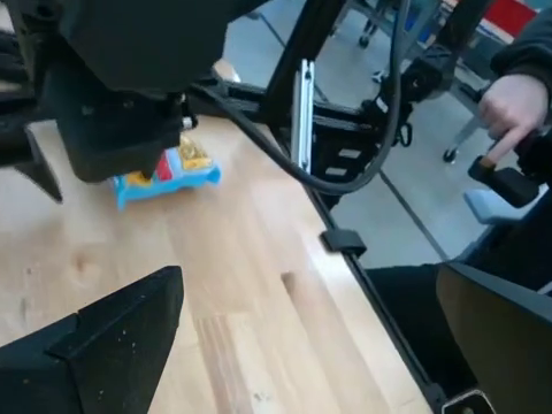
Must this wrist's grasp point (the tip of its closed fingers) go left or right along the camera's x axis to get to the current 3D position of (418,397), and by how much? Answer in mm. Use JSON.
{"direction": "right", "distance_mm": 114}

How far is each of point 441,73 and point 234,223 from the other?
0.41m

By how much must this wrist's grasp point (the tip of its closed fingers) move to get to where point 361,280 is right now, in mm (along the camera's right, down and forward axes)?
(82, 57, 286)

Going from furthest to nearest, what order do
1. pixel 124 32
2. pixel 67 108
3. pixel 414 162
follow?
pixel 414 162 → pixel 67 108 → pixel 124 32

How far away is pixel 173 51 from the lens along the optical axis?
13.7cm

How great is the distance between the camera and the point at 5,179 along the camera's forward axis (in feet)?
0.95

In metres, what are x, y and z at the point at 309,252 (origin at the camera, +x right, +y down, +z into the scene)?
(0.035, 0.047, 0.389)

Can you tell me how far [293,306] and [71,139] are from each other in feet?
0.75

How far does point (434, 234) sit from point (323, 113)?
6.356ft

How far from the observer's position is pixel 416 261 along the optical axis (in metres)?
2.01

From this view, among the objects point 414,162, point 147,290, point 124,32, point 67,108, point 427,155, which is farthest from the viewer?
point 427,155

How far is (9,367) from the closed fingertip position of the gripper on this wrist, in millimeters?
76

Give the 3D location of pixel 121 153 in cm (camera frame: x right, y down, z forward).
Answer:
(-7.4, -2.6, 17.8)

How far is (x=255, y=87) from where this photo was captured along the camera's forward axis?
0.55m

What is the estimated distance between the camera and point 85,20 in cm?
11.2

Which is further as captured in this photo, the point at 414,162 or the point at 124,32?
the point at 414,162

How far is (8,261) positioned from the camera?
0.814 ft

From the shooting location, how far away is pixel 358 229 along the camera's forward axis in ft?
6.50

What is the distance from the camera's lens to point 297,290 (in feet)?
1.13

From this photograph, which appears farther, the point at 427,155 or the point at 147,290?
the point at 427,155

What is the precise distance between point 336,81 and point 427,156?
1.04 metres

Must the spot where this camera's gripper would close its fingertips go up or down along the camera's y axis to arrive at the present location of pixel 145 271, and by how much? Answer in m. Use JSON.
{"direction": "down", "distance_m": 0.031}

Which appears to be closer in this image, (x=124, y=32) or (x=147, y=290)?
(x=147, y=290)

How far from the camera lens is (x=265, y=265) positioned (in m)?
0.35

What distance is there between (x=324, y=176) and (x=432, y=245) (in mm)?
1771

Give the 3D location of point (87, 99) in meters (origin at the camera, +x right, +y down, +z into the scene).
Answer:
(-0.089, -0.051, 0.174)
